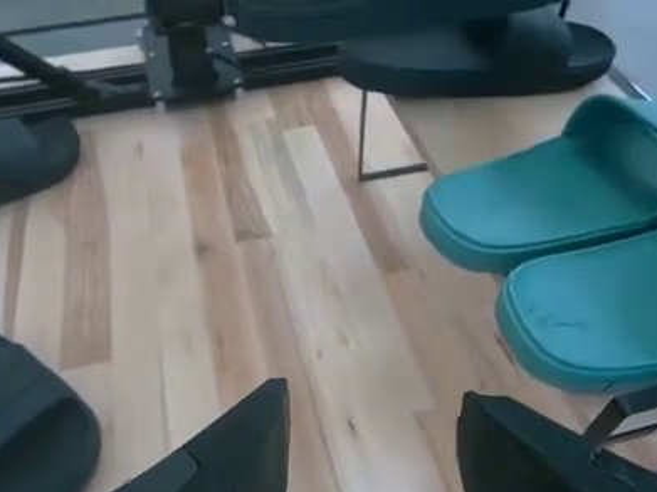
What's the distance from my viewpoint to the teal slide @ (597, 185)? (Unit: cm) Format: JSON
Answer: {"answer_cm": 36.0}
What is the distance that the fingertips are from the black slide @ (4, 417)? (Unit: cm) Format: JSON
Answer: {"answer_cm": 38.1}
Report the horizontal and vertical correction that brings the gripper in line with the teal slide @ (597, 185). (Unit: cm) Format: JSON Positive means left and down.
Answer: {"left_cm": -17.2, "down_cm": -0.2}
